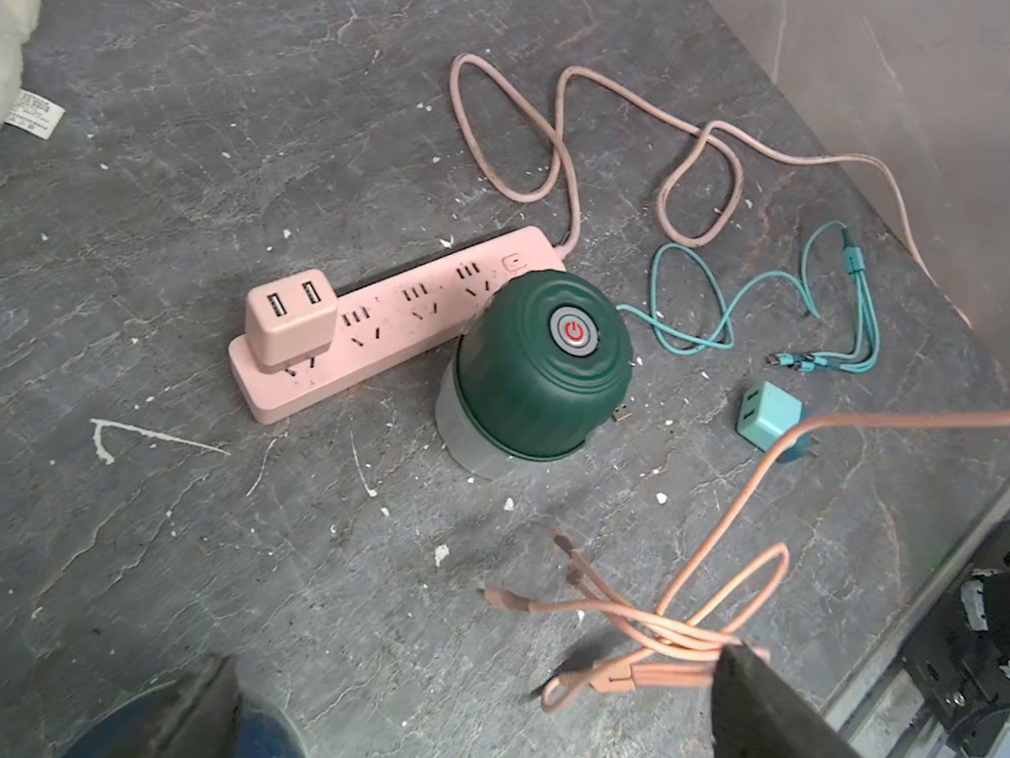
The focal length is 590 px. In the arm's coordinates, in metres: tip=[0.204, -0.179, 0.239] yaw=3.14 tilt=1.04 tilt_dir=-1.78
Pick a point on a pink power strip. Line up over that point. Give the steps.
Pink power strip: pixel (398, 317)
Spot straight below the gripper: (324, 715)
Gap right in the picture ≈ 0.016 m
Gap up in the picture ≈ 0.196 m
Picture right, in the arm's axes = (cos(yaw), sin(yaw)) = (cos(3.14), sin(3.14)) = (-1.000, 0.002)
Picture up, in the arm's axes = (-sin(yaw), cos(yaw)) = (-0.002, -1.000)
Move = gap right × picture right + gap up × picture up = 0.016 × (-1.000, 0.002) + 0.196 × (-0.002, -1.000) = (-0.016, -0.196) m
Target = tip + move = (0.204, -0.179) + (-0.016, -0.196) = (0.188, -0.375) m
Distance to move = √((-0.016)² + (-0.196)²) = 0.197 m
Lined up to begin with (within 0.02 m)? 0.197 ≥ 0.02, so no
